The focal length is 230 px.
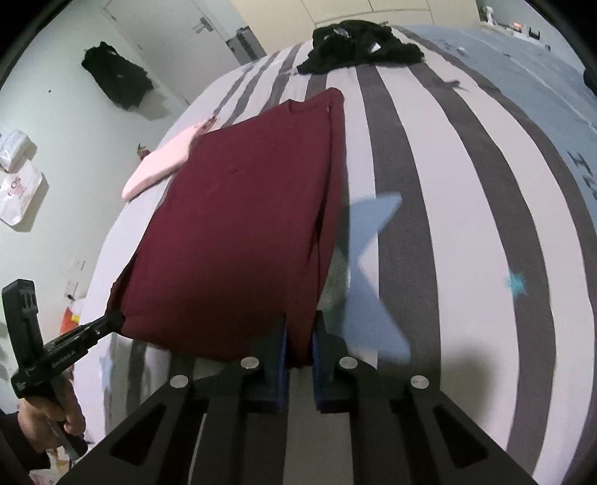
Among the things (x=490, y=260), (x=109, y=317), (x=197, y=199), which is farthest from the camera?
(x=197, y=199)

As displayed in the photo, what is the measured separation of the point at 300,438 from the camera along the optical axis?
0.115 metres

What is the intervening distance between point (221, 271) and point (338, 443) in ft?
0.481

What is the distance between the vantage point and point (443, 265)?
0.132 meters

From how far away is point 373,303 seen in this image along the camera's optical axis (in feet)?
0.464

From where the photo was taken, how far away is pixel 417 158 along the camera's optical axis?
17.9 cm

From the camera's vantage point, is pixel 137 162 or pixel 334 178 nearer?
pixel 334 178

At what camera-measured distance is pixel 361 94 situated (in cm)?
27.1

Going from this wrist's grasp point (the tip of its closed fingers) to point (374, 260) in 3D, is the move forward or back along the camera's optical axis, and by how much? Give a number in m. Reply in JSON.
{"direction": "forward", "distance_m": 0.025}

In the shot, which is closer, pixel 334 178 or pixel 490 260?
pixel 490 260

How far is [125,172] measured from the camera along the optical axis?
142.6cm

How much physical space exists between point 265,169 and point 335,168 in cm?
7.1

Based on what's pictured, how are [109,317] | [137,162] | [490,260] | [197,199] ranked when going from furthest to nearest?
[137,162] → [197,199] → [109,317] → [490,260]

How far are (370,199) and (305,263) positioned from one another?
0.081 metres

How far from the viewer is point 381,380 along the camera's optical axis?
2.44 inches

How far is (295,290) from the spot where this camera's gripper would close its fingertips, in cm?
1.9

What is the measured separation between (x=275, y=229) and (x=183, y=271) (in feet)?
0.305

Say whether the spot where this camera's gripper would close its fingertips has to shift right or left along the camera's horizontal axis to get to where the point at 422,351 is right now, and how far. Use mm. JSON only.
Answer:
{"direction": "right", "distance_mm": 71}

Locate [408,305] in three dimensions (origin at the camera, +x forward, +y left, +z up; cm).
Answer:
(13.2, -6.8, -3.1)

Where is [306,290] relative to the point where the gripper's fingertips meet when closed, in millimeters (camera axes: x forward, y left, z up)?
(7, -3, 16)

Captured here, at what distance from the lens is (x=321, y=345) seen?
0.086 metres

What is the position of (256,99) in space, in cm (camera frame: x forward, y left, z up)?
(42.4, 9.9, 35.5)

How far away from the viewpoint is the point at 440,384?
3.95 inches

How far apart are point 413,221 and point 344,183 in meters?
0.074

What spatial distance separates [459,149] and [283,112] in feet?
0.759

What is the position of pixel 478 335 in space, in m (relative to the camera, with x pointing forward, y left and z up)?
(0.103, -0.108, -0.048)

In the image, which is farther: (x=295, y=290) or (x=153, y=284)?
(x=153, y=284)
